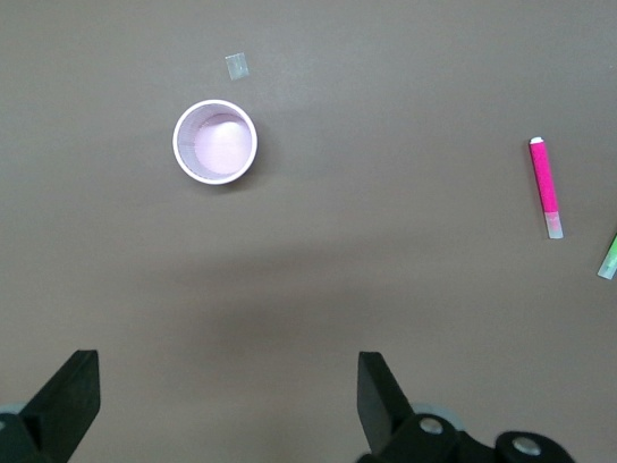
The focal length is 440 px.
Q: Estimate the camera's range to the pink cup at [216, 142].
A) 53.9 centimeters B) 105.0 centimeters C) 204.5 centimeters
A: A) 53.9 centimeters
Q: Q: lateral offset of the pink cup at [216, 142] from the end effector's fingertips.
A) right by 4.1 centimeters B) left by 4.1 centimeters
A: B) left by 4.1 centimeters
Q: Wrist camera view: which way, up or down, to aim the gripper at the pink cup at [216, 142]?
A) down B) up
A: B) up
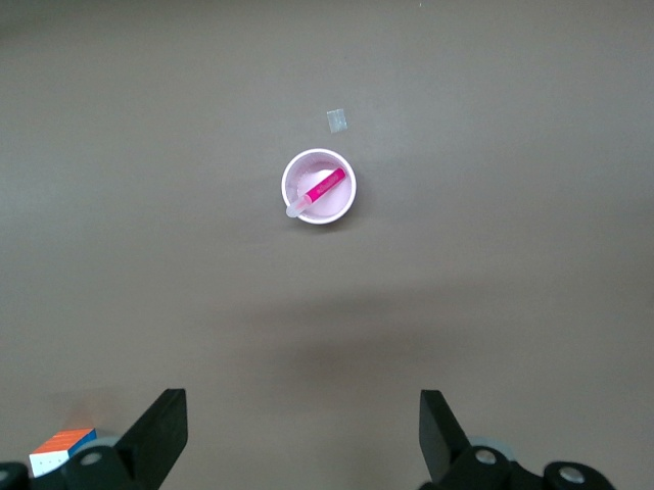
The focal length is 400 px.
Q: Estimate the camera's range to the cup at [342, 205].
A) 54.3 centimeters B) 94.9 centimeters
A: A) 54.3 centimeters
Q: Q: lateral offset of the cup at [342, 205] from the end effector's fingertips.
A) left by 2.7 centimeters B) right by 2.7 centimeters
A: B) right by 2.7 centimeters
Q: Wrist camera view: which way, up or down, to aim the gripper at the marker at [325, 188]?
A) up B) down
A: A) up
